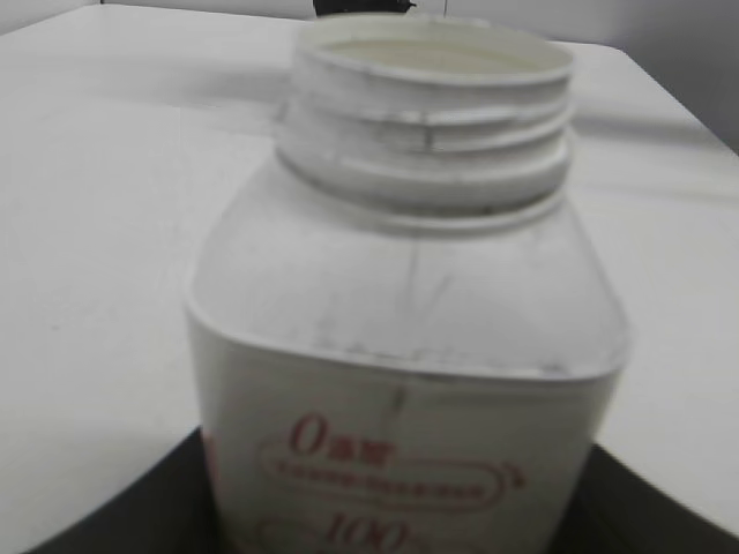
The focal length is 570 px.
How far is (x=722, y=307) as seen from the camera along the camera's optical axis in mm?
241

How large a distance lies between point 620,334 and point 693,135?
0.847ft

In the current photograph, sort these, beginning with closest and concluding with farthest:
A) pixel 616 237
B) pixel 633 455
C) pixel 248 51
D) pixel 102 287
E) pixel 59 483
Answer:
1. pixel 59 483
2. pixel 633 455
3. pixel 102 287
4. pixel 616 237
5. pixel 248 51

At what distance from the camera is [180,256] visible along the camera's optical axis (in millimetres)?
246

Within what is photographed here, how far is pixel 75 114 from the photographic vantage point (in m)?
0.371

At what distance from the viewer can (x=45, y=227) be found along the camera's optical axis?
25.8cm

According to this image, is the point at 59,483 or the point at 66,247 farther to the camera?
the point at 66,247

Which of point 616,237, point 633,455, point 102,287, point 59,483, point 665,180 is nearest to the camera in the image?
point 59,483

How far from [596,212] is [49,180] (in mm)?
286

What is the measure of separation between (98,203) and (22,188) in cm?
4.2

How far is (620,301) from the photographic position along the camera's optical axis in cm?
23.7

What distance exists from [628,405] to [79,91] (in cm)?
40.1

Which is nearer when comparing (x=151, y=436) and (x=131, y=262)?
(x=151, y=436)

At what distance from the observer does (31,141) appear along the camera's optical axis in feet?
1.094

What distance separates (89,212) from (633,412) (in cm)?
24.6

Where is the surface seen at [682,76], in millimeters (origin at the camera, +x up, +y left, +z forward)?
(196, -339, 621)

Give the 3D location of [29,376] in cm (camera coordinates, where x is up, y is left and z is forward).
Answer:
(-3.8, 11.0, 18.5)

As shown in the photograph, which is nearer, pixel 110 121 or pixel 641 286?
pixel 641 286

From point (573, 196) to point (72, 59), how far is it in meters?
0.405

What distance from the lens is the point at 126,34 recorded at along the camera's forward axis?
1.780ft

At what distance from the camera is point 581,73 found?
525 mm

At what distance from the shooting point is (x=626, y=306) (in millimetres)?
237

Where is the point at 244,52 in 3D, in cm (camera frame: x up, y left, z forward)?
(18.6, 11.3, 51.6)
